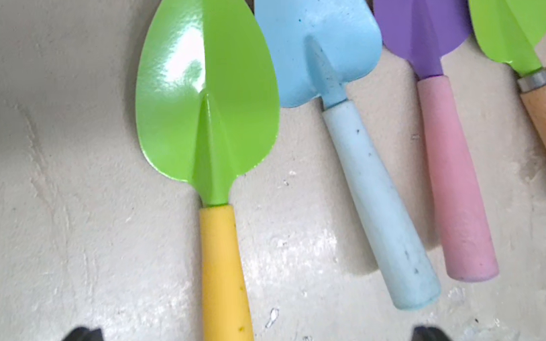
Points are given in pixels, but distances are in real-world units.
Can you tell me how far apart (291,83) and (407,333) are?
152mm

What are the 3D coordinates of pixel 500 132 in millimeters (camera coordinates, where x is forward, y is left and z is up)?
(282, -140, 24)

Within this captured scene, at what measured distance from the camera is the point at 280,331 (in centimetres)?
25.4

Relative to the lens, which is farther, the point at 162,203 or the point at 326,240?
the point at 326,240

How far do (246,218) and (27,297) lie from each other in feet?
0.35

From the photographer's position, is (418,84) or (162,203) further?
(418,84)

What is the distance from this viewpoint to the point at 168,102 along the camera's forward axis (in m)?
0.21

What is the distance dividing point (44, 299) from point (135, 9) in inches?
5.23

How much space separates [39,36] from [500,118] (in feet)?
0.86

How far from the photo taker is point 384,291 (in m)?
0.27

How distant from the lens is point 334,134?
235mm

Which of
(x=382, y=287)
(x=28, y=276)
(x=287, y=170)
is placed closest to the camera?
(x=28, y=276)

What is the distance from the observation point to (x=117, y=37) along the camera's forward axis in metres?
0.21

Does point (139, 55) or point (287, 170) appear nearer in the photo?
point (139, 55)

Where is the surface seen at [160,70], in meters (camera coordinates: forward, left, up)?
(0.209, 0.054, 0.045)

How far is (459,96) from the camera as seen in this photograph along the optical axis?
0.27 metres

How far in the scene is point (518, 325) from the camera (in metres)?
0.30

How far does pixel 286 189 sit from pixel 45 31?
0.14 meters

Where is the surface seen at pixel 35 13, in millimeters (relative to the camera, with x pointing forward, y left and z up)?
(194, 108, 68)

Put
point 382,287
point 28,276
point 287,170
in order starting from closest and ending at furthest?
point 28,276 < point 287,170 < point 382,287

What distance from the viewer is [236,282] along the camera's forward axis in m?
0.23

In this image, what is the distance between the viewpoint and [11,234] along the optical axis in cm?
20.5

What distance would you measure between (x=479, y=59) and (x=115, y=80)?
0.21 metres
